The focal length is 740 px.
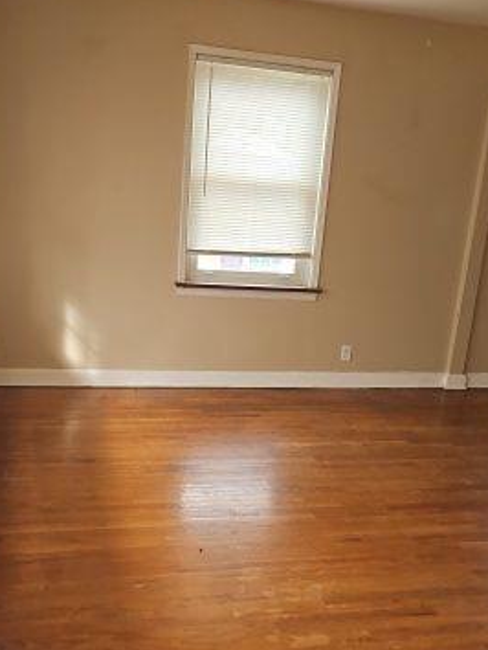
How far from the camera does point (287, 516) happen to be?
132 inches

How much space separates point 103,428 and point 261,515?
1338 mm

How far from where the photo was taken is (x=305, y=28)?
4.98m

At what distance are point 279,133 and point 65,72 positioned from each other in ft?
4.59

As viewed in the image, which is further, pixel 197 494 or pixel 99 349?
pixel 99 349

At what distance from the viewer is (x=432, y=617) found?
2584 millimetres

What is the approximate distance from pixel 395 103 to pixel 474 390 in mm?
2191

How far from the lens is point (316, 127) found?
203 inches

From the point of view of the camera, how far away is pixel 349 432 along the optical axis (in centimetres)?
459

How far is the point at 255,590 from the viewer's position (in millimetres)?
2693

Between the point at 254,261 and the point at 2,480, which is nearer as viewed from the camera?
the point at 2,480

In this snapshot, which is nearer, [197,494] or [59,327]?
[197,494]

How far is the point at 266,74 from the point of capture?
4.98 meters

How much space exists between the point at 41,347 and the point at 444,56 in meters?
3.35

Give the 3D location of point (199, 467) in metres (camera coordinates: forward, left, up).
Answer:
(3.84, 0.24, -0.75)

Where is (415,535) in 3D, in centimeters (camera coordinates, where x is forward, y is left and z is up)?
(324, -77, -95)

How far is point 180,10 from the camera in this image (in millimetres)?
4757

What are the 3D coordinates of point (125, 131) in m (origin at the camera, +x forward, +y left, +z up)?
(4.81, 0.74, 1.19)

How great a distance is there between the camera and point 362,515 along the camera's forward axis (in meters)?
3.41

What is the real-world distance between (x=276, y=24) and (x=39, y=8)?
4.73ft

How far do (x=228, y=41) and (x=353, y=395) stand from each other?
250 cm
